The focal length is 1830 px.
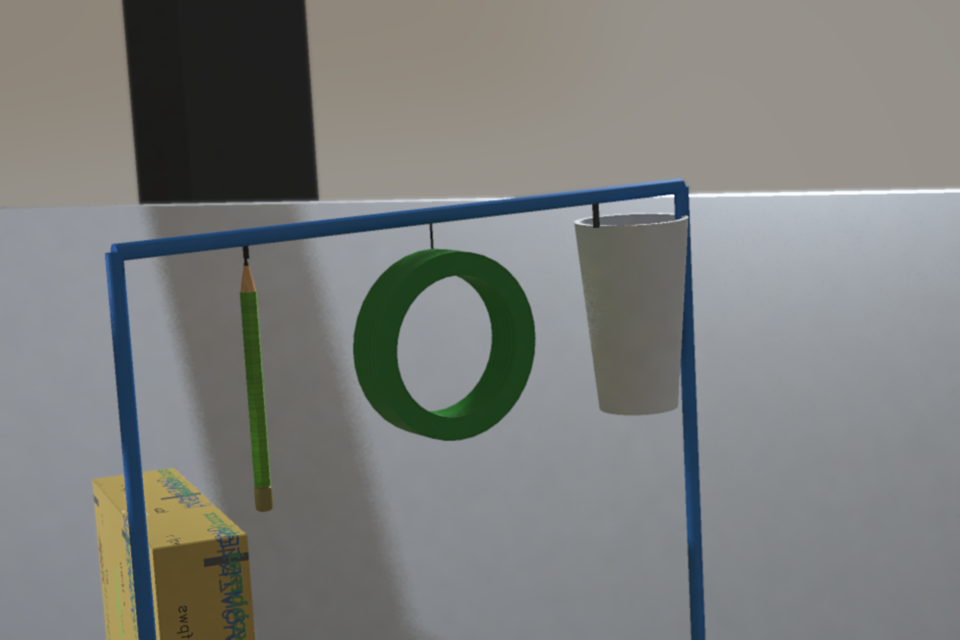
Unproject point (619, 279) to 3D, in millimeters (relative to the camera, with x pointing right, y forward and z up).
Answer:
(80, 1045, 23)

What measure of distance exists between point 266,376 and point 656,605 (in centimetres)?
41.5

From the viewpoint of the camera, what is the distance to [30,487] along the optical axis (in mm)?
1816

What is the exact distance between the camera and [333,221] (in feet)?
3.109

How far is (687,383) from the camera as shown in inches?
42.85

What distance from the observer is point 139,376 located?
174.5 centimetres

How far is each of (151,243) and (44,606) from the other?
3.385 ft

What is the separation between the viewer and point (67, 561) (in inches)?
71.39

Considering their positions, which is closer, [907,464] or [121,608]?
[121,608]

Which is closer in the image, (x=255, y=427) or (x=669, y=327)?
(x=255, y=427)

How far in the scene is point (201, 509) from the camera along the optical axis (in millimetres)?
1104

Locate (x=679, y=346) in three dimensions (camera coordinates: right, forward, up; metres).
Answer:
(0.117, 1.069, -0.015)

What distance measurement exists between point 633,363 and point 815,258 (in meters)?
0.469

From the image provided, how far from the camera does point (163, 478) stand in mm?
1189

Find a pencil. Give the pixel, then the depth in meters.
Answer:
[255, 392], 0.932 meters

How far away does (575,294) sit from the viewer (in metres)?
1.564

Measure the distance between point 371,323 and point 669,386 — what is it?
206 mm

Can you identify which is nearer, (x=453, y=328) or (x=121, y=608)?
(x=121, y=608)
